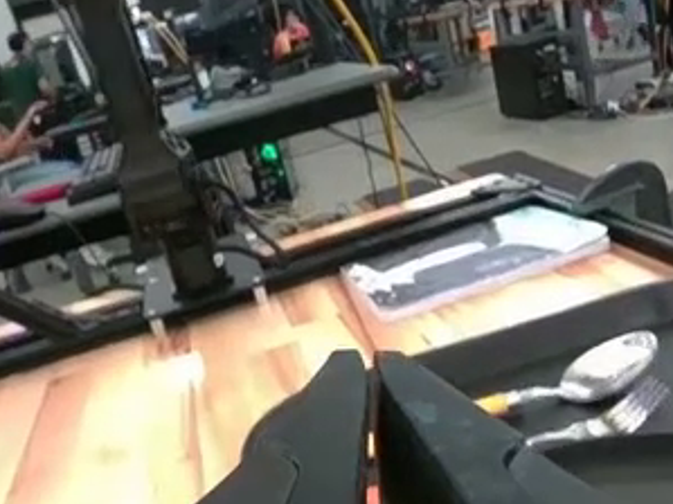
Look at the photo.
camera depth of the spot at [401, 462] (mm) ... 88
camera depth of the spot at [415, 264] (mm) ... 699
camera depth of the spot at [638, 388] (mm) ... 441
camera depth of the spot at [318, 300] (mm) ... 699
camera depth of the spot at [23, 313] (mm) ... 712
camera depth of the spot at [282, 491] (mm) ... 65
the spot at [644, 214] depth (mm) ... 712
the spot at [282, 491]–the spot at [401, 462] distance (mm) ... 27
